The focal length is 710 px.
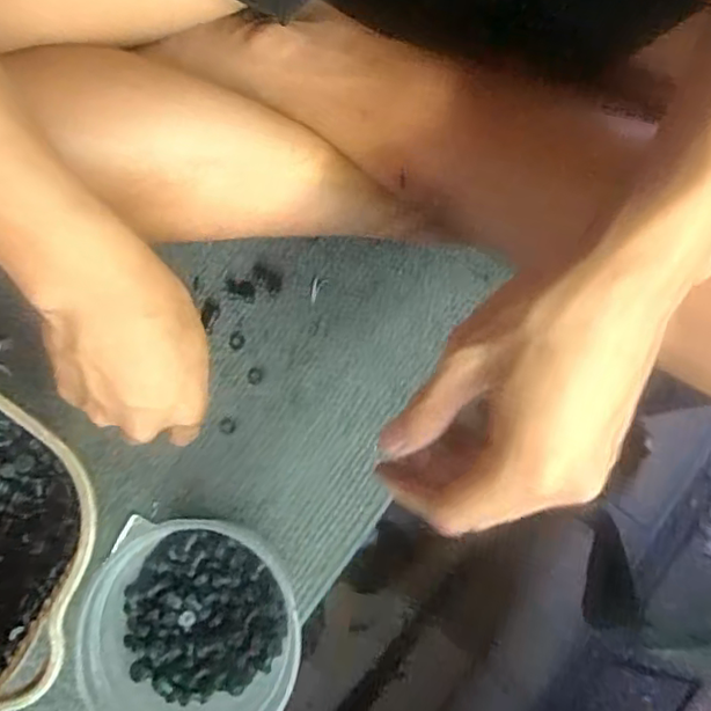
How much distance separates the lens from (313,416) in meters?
0.460

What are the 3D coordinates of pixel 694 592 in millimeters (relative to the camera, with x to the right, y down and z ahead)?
(555, 376, 1237)

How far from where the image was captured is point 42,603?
43.0cm

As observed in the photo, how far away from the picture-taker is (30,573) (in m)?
0.433

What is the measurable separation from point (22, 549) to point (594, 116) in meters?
0.405

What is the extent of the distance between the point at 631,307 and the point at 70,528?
33.2 cm

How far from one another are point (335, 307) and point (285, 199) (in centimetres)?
9.5

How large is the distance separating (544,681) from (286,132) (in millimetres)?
1255

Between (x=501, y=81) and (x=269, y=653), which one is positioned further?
(x=269, y=653)

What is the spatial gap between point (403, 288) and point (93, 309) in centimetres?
20.7

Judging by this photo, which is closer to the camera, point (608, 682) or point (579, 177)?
point (579, 177)

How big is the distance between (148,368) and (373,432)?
0.163 meters

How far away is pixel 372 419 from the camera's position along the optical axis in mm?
461

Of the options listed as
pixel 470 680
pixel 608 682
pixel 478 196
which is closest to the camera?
pixel 478 196

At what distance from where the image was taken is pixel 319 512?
0.458 meters

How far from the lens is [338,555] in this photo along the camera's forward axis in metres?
0.457

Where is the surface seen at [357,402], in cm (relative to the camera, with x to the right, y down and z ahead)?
(0.1, 2.7, 46.1)

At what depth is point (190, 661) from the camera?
0.435m

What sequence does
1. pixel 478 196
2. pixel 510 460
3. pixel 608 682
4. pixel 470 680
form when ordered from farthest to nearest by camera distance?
pixel 470 680
pixel 608 682
pixel 478 196
pixel 510 460

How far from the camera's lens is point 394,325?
463mm

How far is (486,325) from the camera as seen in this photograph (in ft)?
0.929

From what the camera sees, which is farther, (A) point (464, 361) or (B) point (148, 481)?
(B) point (148, 481)

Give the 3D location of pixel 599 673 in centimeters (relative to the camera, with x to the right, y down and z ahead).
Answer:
(41.6, 52.8, 130.9)
